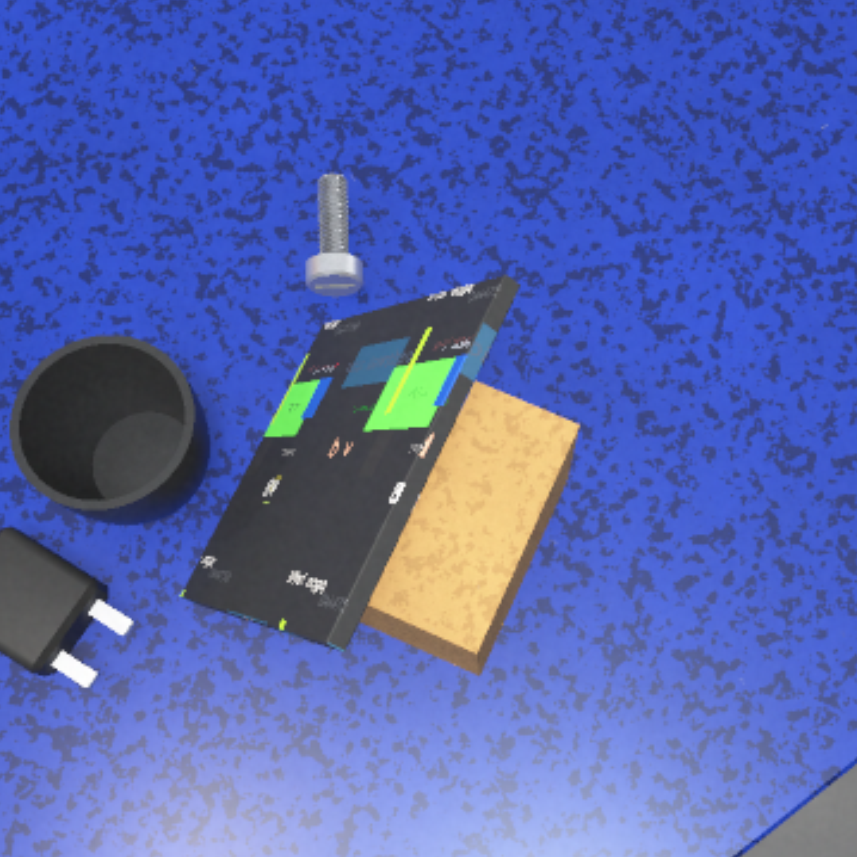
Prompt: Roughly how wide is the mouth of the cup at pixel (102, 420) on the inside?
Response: 57 millimeters

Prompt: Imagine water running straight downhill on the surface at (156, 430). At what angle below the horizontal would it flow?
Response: 0°

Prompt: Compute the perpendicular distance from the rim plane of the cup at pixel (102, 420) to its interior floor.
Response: 52 millimeters

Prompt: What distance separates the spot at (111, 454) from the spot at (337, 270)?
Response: 113 millimeters

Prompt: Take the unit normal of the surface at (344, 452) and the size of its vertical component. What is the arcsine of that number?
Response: 35°

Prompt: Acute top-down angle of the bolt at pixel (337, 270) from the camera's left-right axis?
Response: 88°

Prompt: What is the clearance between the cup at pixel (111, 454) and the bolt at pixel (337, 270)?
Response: 64 millimeters

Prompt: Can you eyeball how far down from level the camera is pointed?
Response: 72°

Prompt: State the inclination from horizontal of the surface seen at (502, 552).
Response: 1°

